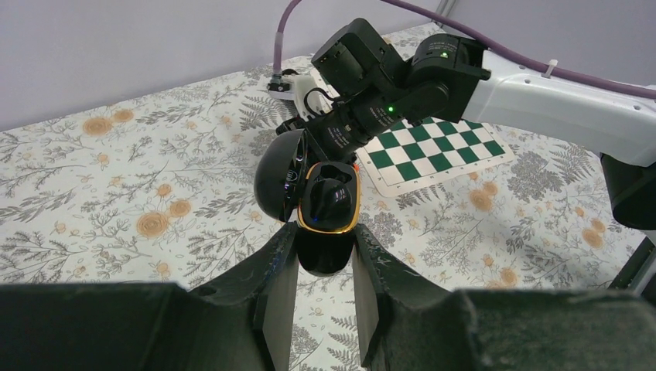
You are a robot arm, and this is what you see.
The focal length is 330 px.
### How far is the spot at pixel (145, 40) from the spot at pixel (107, 154)?
1) 18 centimeters 2) 13 centimeters
1

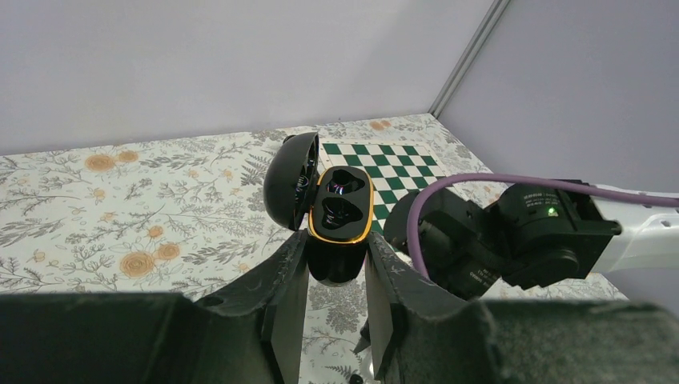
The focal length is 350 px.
### How far is the spot at pixel (142, 230) from the spot at pixel (196, 169)?
1) 15 centimeters 2) 9 centimeters
1

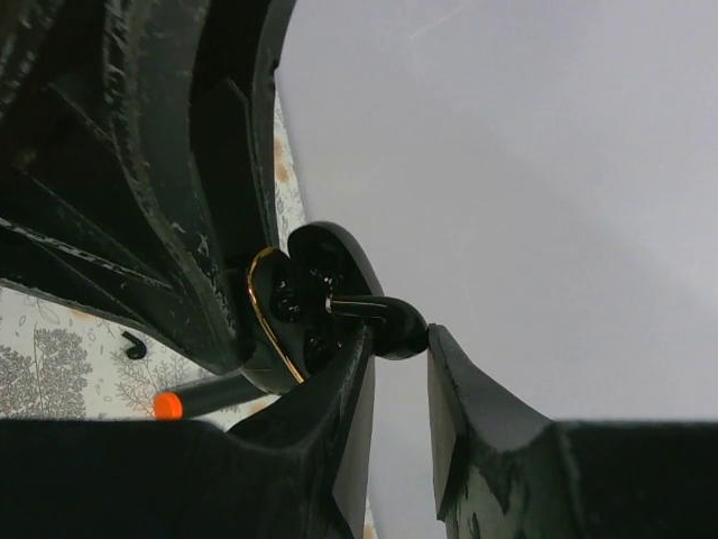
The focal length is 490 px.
### How far is the spot at pixel (396, 411) from the spot at pixel (293, 168)?
1) 40 centimeters 2) 26 centimeters
1

